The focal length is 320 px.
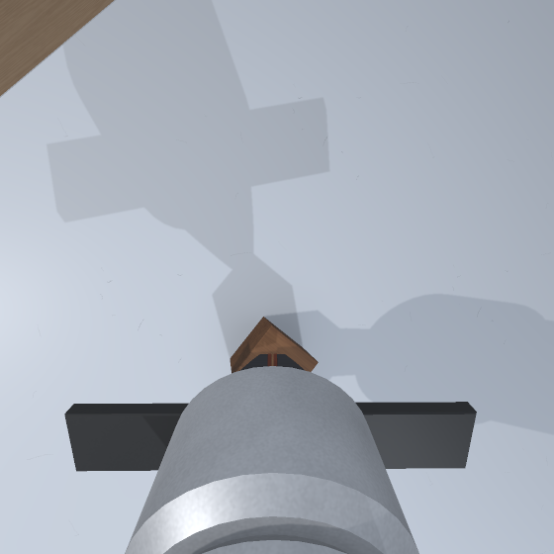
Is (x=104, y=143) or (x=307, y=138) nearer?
(x=104, y=143)

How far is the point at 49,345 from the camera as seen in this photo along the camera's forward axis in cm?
17.4

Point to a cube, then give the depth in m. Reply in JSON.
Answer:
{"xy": [272, 344], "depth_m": 0.164}

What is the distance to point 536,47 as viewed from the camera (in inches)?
8.81

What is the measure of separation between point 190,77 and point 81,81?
0.188ft

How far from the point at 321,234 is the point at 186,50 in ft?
0.425

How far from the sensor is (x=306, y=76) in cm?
19.5

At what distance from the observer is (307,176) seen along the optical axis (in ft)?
0.647

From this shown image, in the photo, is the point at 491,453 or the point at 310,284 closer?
the point at 310,284

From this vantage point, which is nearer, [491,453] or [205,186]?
[205,186]

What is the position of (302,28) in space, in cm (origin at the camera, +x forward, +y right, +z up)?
(19.4, 1.5, 14.9)

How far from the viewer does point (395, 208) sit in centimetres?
20.8

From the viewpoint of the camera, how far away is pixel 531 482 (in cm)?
23.3

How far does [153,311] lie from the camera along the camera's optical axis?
183mm

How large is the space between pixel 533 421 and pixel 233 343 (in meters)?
0.223

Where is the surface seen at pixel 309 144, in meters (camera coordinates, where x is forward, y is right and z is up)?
(0.197, 0.020, 0.080)

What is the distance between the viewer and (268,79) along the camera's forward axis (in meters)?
0.191

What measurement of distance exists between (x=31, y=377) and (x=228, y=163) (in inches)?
6.25
